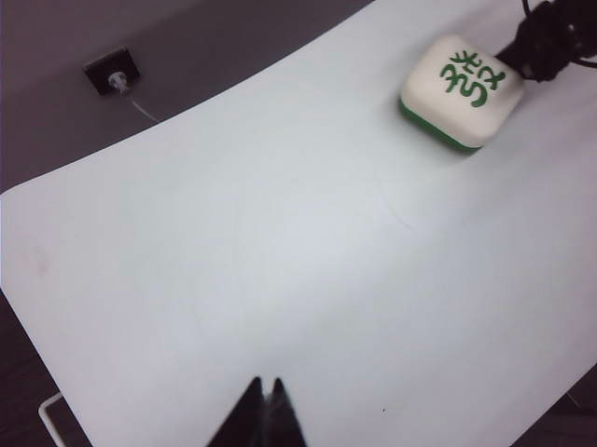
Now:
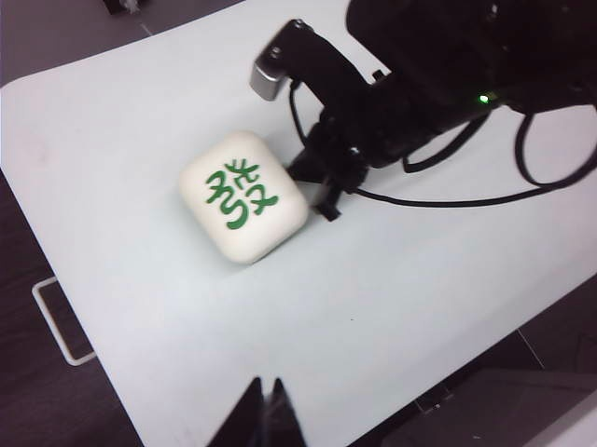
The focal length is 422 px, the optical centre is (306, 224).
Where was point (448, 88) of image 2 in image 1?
moved
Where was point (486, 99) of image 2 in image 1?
moved
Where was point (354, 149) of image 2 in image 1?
moved
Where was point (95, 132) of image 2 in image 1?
[95, 235]
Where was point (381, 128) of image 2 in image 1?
moved
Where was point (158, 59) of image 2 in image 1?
[155, 152]
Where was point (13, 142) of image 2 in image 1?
[10, 255]
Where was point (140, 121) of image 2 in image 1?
[141, 218]
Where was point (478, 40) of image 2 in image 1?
moved
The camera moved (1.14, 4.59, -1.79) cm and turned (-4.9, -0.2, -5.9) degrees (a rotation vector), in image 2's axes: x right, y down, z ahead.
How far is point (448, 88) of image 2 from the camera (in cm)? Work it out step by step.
In image 1: it moved, so can't triangulate
Depth by eye ~ 23.2 cm
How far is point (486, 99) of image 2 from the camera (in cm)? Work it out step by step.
In image 1: it moved, so can't triangulate
Depth by eye ~ 23.7 cm
